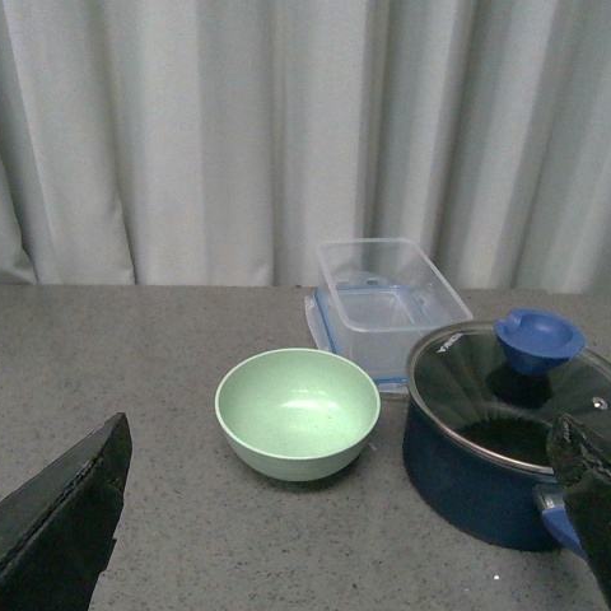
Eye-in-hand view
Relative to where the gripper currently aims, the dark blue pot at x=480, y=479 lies 121mm right and 198mm down.
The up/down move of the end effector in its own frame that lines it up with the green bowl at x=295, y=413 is 248mm down.
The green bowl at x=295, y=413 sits 471mm from the camera.
